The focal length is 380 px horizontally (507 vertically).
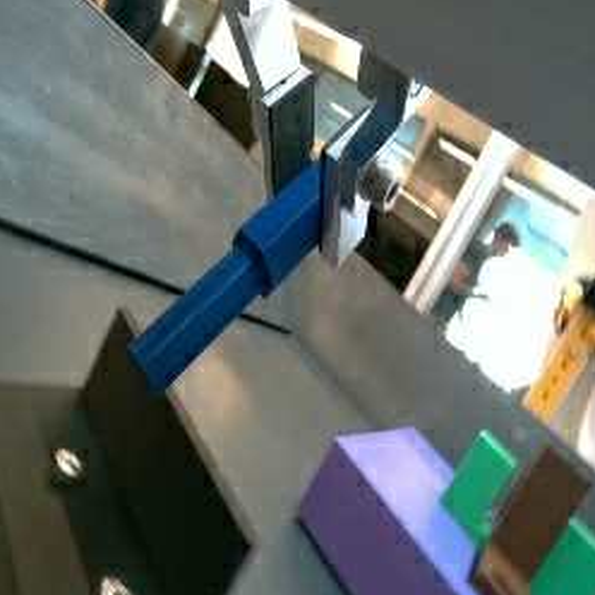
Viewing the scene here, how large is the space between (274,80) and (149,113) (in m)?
0.35

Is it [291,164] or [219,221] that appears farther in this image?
[219,221]

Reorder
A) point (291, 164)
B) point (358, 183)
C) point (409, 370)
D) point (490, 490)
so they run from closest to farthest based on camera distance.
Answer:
1. point (358, 183)
2. point (291, 164)
3. point (490, 490)
4. point (409, 370)

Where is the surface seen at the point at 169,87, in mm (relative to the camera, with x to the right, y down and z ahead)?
(-159, -195, 458)

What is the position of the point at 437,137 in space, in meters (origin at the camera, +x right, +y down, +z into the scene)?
(0.299, -0.256, 0.796)

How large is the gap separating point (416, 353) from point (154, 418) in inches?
17.68

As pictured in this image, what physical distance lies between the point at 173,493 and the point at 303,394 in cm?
31.1

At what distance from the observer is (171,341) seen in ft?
0.37

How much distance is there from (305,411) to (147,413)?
27.2cm

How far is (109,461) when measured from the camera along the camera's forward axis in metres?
0.18

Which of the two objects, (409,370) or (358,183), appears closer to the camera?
(358,183)

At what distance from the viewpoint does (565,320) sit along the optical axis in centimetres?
53.2

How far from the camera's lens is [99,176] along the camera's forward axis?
35.1 cm

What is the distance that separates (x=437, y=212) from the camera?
0.76 m

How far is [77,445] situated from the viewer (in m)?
0.18

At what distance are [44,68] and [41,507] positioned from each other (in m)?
0.30

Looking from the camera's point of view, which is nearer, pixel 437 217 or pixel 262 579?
pixel 262 579

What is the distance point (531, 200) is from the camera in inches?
24.87

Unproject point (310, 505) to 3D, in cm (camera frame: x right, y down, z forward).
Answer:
(0.9, 10.8, 26.0)

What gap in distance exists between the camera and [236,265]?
123 mm

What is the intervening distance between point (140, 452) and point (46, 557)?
47mm

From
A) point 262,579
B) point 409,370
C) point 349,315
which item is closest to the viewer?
point 262,579

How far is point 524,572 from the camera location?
26.5 centimetres
